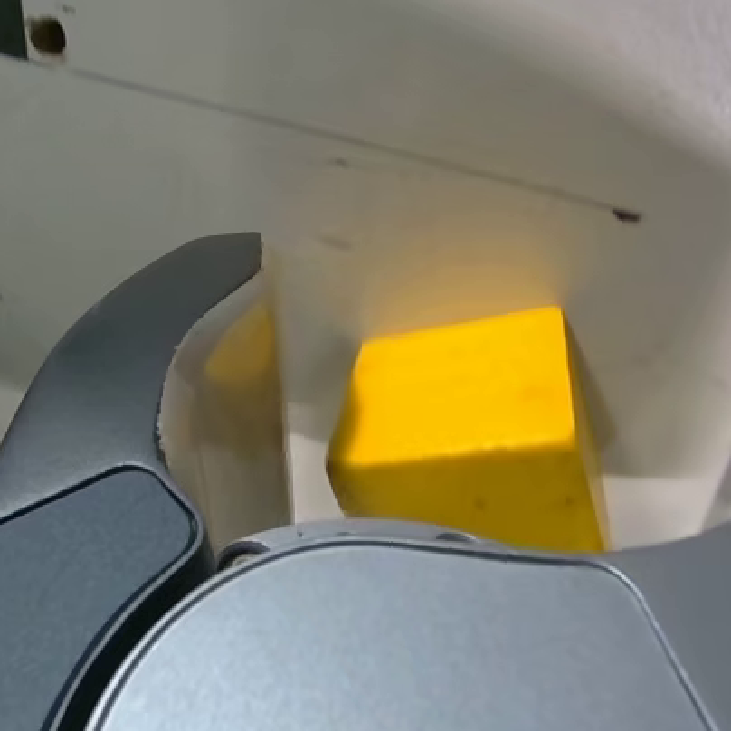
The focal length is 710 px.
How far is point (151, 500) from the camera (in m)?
0.07
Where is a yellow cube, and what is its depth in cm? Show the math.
Position in the image: (462, 433)
Opposite edges: (330, 472), (585, 426)
Span in the image = √((585 − 330)² + (472 − 426)²) = 259 px
Physical span ≈ 4.2 cm
Distance from the camera = focal length × physical span / span in the image = 710 × 4.2 / 259 = 11.5 cm
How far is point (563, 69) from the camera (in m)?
0.11
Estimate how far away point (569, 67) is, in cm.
11.2
